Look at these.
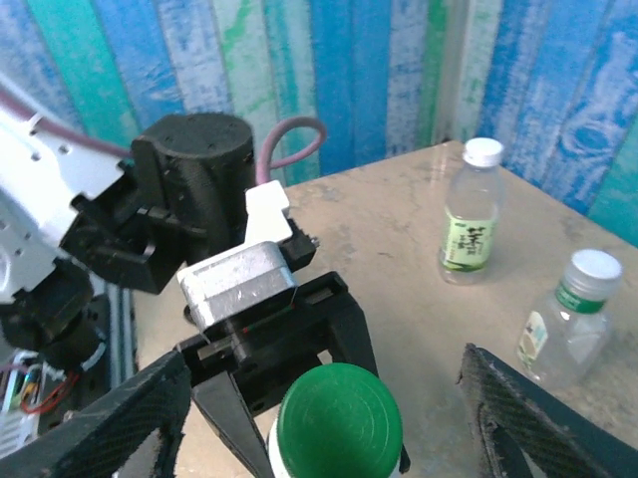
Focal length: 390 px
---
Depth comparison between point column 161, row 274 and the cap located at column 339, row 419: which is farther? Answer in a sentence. That's point column 161, row 274.
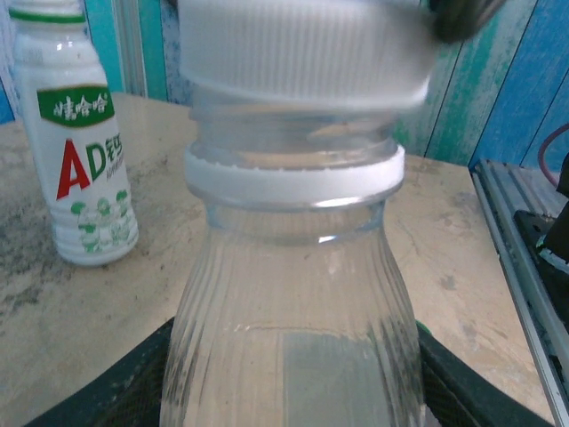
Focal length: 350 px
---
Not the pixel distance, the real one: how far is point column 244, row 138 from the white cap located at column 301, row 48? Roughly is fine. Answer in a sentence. I get 18 mm.
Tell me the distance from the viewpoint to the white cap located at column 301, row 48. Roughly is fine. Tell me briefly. 57 mm or so.
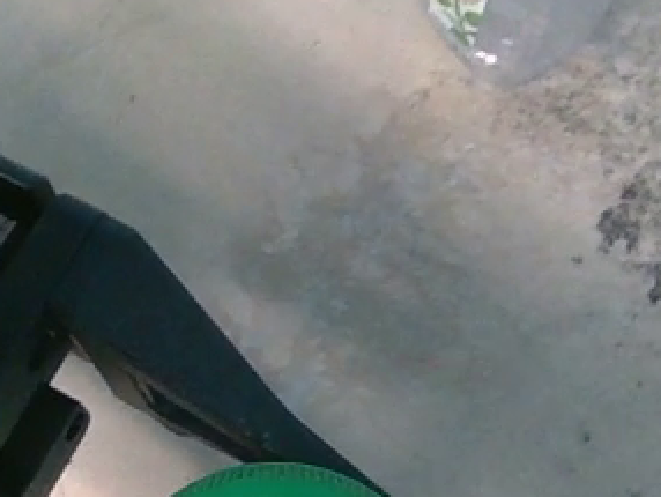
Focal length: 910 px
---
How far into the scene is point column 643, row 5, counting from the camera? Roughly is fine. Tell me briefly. 381 mm or so.
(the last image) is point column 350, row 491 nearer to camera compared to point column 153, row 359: yes
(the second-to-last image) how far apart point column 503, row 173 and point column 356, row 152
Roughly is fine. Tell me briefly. approx 634 mm
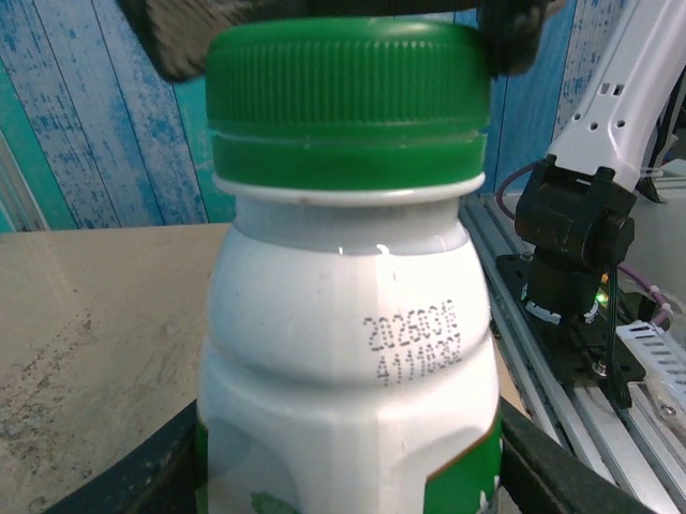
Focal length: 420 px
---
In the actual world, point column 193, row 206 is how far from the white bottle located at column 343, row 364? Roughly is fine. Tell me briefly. 718 mm or so.
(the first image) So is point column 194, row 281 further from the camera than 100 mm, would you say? yes
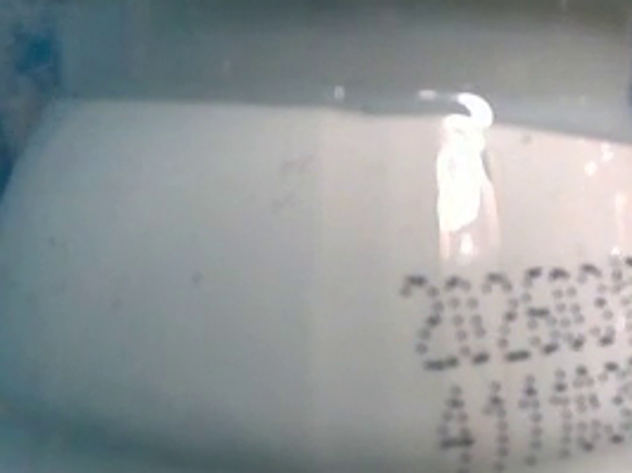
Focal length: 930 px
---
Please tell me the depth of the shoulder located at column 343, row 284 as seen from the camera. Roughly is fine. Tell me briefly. About 57 mm from the camera.
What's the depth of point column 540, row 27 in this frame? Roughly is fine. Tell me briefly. Close to 64 mm.
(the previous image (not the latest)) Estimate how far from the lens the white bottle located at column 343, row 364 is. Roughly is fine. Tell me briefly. Somewhere near 50 mm.
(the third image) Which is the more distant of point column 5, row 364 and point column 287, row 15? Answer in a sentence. I think point column 287, row 15.
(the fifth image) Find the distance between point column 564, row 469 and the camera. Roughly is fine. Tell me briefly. 59 mm from the camera.
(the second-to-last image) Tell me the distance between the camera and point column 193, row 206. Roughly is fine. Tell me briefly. Roughly 712 mm.
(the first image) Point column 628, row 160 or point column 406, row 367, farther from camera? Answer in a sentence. The more distant is point column 628, row 160.
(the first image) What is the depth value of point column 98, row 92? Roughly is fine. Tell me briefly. About 603 mm from the camera.
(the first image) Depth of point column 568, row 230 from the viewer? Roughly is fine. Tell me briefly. About 613 mm.
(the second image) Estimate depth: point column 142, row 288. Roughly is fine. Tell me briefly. Roughly 281 mm from the viewpoint.
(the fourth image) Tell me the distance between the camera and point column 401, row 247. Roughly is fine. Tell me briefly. 53 mm or so.
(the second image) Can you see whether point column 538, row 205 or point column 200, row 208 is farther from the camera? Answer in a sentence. Point column 538, row 205, it's more distant.
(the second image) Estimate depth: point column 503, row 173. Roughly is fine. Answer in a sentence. I'd estimate 585 mm.
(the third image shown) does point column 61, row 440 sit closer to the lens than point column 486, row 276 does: yes
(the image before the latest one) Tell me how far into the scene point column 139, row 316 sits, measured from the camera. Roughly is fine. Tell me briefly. Close to 463 mm.
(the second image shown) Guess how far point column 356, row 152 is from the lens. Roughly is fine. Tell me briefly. 64 mm from the camera.
